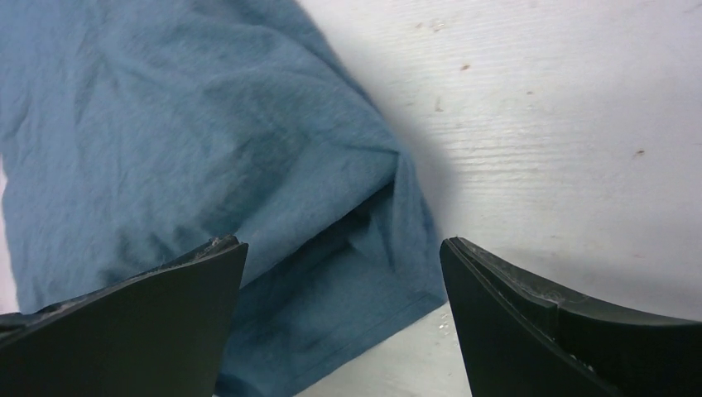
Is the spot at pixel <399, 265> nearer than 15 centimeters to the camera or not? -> nope
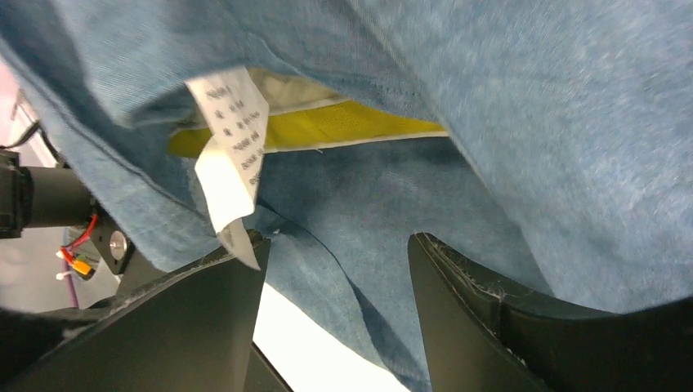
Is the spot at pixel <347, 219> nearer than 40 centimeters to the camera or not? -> yep
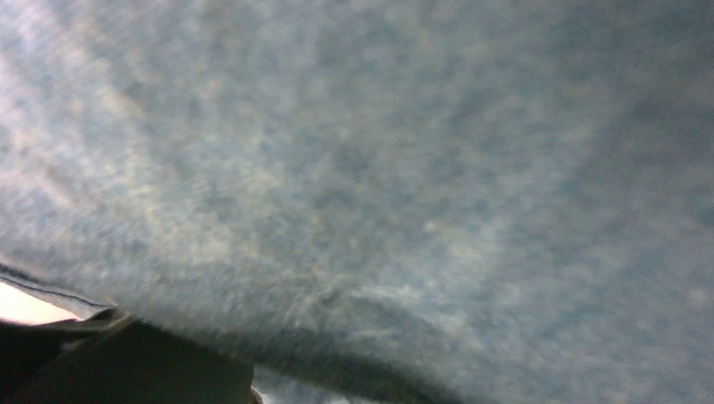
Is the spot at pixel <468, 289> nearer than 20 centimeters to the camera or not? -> yep
